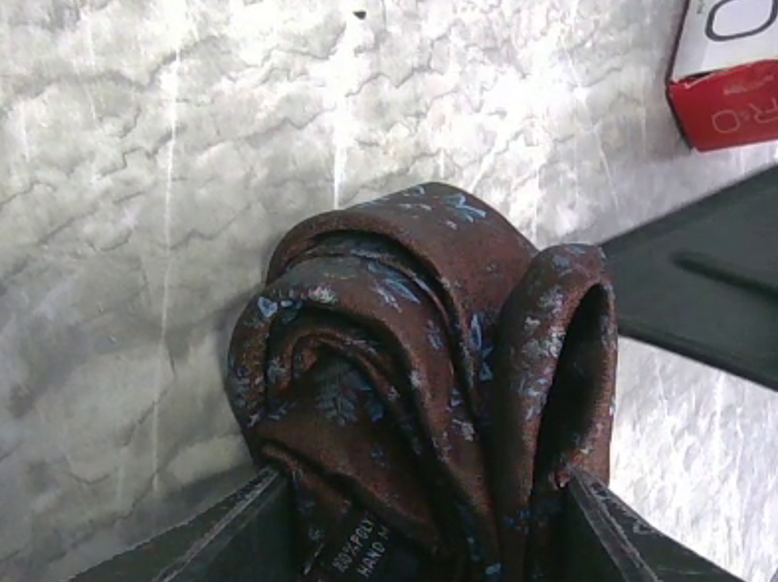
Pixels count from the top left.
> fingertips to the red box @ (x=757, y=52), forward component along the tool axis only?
0.18 m.
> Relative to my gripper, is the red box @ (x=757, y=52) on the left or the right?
Right.
